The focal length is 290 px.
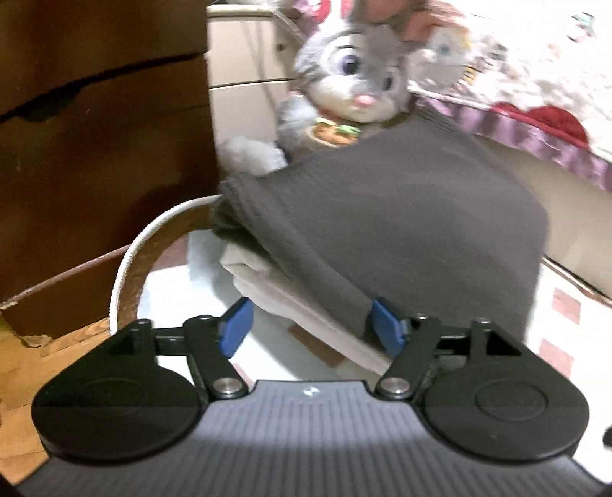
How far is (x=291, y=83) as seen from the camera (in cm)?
56.3

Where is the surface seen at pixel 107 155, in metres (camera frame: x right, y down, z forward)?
(-0.201, -0.086, 0.228)

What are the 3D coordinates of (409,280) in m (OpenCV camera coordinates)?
(0.061, 0.024, 0.159)

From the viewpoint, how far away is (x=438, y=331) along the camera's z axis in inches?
3.39

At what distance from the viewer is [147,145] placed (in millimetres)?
254

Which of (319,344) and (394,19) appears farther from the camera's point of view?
(394,19)

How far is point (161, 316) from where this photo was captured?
267 mm

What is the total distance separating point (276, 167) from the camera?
1.293 feet

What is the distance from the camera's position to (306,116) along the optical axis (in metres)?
0.411

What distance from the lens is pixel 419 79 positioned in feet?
1.505

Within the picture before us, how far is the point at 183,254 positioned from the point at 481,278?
29.1 centimetres

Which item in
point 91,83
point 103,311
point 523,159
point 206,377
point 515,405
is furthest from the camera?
point 523,159

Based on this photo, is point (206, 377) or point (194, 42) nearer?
point (206, 377)

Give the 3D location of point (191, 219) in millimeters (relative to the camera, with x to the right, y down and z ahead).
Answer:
(-128, -23, 299)

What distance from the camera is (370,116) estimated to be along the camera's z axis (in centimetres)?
41.1

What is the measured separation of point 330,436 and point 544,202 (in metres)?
0.523

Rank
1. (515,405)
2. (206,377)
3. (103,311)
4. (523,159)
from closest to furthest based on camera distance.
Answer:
(515,405)
(206,377)
(103,311)
(523,159)

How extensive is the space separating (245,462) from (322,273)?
135 mm

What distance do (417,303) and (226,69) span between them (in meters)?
0.530

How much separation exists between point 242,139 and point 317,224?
0.265 metres

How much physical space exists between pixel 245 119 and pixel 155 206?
0.331 m

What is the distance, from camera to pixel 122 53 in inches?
7.18
